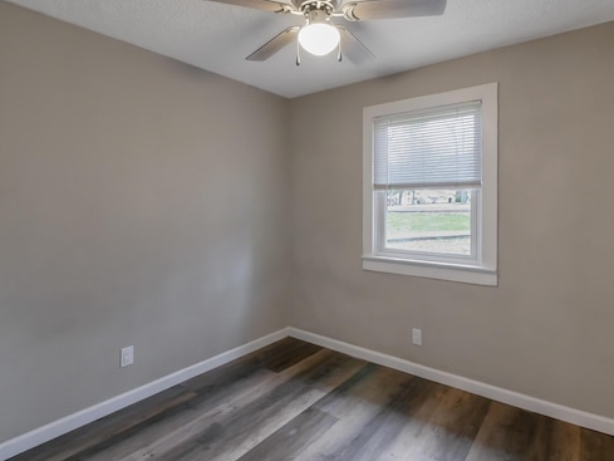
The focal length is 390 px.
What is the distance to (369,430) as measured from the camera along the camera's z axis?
7.59ft

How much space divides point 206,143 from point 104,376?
1.72m

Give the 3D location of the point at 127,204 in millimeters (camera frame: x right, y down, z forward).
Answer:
(-1150, -174, 2639)

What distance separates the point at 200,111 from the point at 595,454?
3.31 m

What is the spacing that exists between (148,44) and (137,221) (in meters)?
1.16

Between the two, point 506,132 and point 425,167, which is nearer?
point 506,132

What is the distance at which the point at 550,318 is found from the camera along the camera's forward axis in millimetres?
2286

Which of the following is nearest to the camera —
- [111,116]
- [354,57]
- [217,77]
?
[354,57]

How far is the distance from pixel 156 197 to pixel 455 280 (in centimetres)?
217

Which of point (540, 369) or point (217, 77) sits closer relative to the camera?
point (540, 369)

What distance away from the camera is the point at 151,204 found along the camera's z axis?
276cm

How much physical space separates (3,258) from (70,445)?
1.09 meters

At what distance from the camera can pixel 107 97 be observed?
2527 mm

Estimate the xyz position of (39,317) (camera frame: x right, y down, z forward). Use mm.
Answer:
(-1473, 479, 2319)

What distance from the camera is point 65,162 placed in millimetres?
2375

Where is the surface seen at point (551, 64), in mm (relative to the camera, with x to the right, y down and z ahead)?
(1500, -1015, 2226)

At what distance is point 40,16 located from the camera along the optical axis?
226cm

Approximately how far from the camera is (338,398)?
266cm

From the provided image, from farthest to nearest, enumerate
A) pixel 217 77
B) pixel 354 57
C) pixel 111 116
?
pixel 217 77, pixel 111 116, pixel 354 57

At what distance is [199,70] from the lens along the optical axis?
2.98m

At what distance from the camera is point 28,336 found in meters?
2.29

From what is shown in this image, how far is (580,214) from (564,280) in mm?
412
